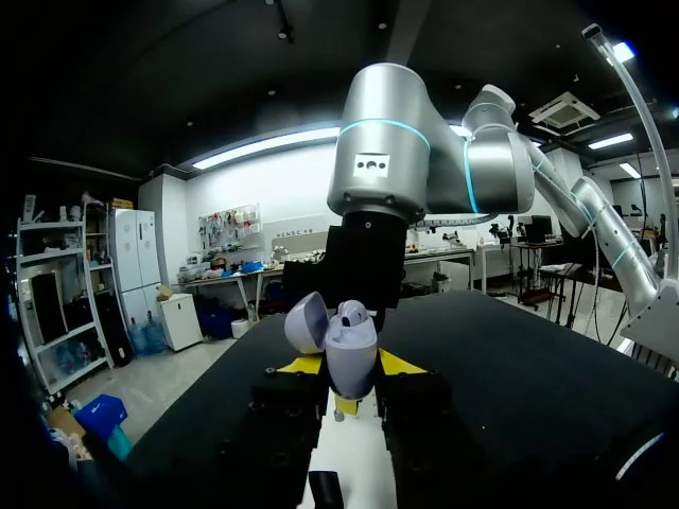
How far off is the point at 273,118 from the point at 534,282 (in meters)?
4.467

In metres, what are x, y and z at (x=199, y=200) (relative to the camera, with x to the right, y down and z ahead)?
(-2.602, -1.110, 2.987)

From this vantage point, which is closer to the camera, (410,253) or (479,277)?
(410,253)

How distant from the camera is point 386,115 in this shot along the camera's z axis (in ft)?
0.550

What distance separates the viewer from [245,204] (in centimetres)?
300.1

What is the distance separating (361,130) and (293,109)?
3116 mm

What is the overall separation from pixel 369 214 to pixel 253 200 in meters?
3.346

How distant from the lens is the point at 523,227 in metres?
2.690

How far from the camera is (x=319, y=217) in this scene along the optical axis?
9.928 feet

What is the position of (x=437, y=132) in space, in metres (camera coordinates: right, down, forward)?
(0.087, -0.143, 0.194)

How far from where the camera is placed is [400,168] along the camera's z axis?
16.7 cm

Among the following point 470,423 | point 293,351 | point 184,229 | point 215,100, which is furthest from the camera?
point 184,229

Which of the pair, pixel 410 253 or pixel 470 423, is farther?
pixel 410 253

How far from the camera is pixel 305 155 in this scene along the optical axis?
2987 mm

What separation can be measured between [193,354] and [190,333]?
1.034 feet

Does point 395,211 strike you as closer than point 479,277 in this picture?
Yes

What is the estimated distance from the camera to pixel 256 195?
9.837 ft

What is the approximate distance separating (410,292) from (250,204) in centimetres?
256.9

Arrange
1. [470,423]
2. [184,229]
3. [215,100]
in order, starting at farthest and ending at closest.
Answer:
[184,229] → [215,100] → [470,423]

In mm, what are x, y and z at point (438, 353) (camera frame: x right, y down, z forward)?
(141, 146, 338)

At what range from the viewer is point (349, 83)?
2264 millimetres

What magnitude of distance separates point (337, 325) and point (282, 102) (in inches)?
131.84

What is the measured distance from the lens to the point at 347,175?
177 mm
